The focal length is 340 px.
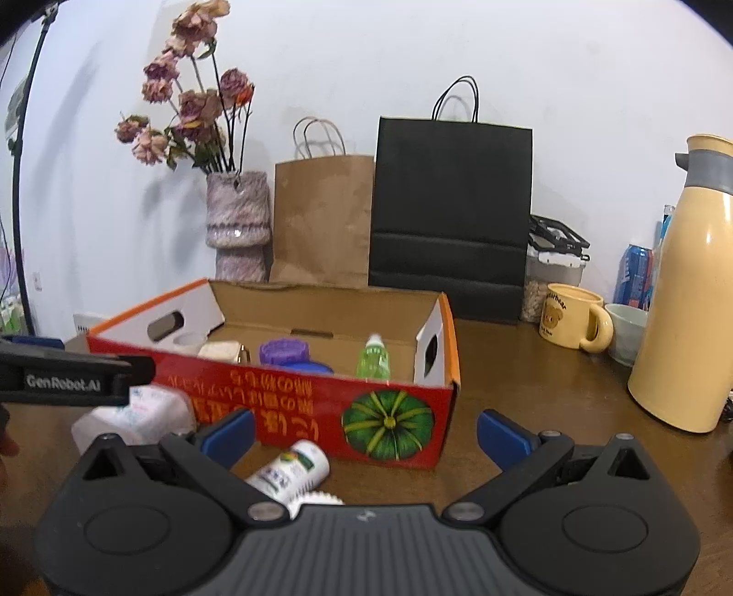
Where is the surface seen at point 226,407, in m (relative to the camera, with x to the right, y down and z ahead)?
(-0.106, 0.057, 0.234)

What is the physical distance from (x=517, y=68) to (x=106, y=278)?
1274 mm

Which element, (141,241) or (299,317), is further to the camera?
(141,241)

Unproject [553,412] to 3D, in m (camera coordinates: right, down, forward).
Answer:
(0.183, 0.080, 0.294)

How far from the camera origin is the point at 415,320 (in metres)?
0.425

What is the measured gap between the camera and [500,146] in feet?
1.481

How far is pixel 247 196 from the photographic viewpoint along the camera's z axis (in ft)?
1.897

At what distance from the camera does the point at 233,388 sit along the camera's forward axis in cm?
22.4

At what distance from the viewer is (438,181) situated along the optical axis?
497 mm

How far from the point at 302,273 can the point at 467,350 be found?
35.7cm

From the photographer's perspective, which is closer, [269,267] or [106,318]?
[269,267]

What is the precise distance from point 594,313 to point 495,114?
41.5 cm

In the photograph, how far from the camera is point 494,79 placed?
493mm

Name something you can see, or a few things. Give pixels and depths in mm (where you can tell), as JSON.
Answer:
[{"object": "small white bottle", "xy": [289, 472], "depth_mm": 184}, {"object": "bowl", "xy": [626, 326], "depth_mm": 369}, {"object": "white packet", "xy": [138, 413], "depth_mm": 193}, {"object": "yellow mug", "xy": [573, 317], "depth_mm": 432}, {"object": "green spray bottle", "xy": [374, 360], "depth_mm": 323}, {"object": "tall cream flask", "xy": [687, 294]}]

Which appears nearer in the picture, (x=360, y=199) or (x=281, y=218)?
(x=360, y=199)

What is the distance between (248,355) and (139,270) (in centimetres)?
72.0

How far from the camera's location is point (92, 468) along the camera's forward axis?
2.36 inches

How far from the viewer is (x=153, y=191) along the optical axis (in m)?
0.734
